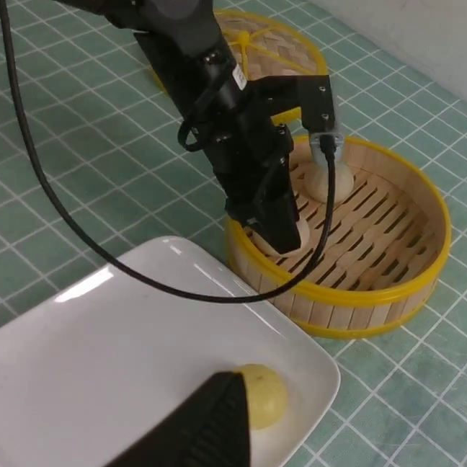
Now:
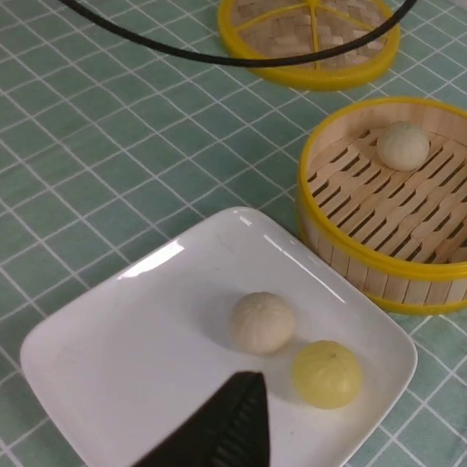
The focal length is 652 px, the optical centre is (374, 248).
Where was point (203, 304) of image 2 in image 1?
[132, 330]
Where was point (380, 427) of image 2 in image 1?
[304, 445]
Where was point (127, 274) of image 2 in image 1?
[56, 300]
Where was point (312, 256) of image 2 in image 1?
[241, 283]
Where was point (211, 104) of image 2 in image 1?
[142, 135]
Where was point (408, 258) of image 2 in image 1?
[333, 285]
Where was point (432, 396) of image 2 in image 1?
[354, 415]
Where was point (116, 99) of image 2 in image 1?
[45, 128]
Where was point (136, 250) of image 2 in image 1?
[65, 277]
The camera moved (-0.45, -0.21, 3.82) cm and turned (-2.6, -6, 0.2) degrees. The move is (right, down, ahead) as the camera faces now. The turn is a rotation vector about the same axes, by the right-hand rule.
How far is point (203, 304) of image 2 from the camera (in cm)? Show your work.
In image 1: (132, 330)
Lens distortion: small
With the camera's turn undone = (132, 330) rotated by (2.6, 6, -0.2) degrees = (208, 299)
Shift in x = 208 - 203 = 5 px, too small to triangulate
Depth ~ 56.1 cm
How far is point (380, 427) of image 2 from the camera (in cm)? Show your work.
In image 1: (304, 445)
Lens distortion: small
With the camera's turn undone = (304, 445) rotated by (2.6, 6, -0.2) degrees = (374, 412)
Shift in y = 412 - 427 = -15 px
Pixels from centre = 412 - 248 = 164 px
Depth = (focal length * move down - pixels from centre * move ahead) / shift = (652 * (-0.21) - 164 * 3.82) / (-15) = (-136.92 - 626.48) / (-15) = -763.4 / (-15) = 50.9 cm
